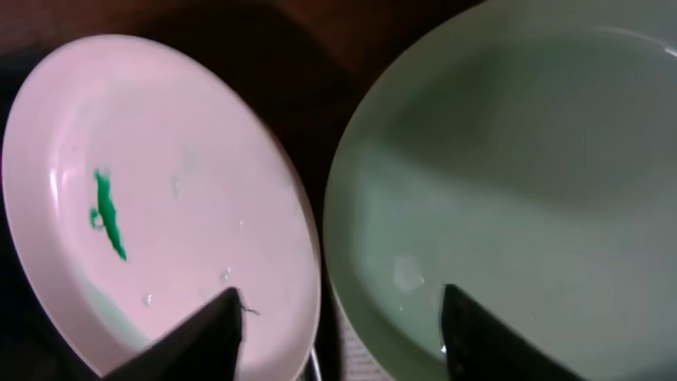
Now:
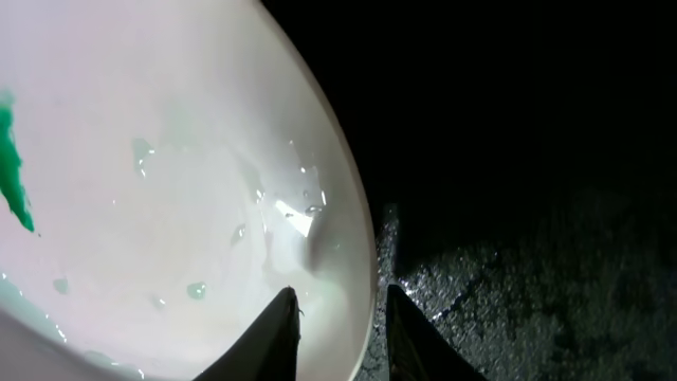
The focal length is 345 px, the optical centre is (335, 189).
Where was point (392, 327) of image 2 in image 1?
on the gripper
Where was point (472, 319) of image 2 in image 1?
out of view
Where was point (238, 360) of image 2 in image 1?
on the gripper
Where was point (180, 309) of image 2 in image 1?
out of view
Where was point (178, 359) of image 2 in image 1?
out of view
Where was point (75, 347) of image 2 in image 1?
out of view
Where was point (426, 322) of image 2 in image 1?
on the gripper
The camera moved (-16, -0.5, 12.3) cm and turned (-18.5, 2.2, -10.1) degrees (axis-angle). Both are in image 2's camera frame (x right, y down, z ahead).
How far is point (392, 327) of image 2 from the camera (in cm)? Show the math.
Match in image 1: it moves with the camera, so can't triangulate
Estimated depth: about 8.2 cm
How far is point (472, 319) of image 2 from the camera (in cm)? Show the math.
Match in image 1: out of view, so can't triangulate
Estimated depth: about 10.1 cm
